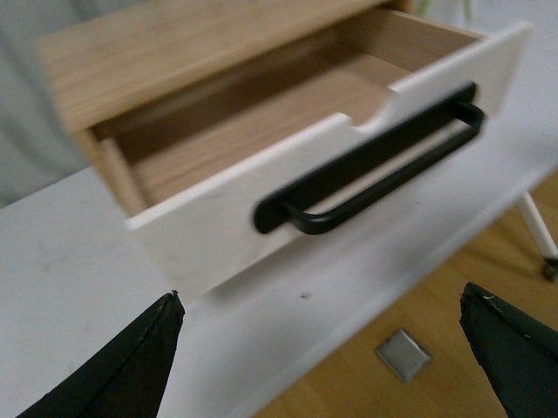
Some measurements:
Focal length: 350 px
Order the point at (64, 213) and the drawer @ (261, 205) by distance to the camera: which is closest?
the drawer @ (261, 205)
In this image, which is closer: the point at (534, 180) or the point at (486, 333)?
the point at (486, 333)
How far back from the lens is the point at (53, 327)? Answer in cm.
around 37.8 cm
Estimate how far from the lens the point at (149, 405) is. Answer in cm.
around 8.2 cm
